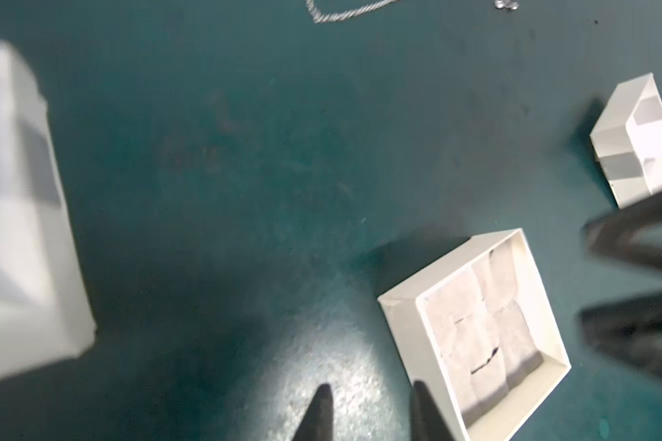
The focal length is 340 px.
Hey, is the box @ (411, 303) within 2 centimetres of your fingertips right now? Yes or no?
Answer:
No.
